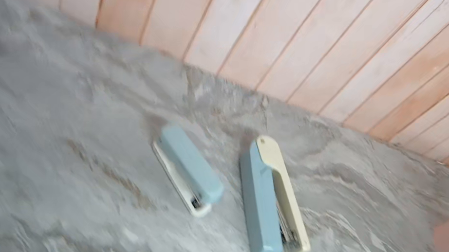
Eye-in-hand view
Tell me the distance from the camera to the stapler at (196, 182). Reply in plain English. The camera is 355mm from the stapler at (196, 182).
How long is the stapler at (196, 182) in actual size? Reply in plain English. About 103mm.
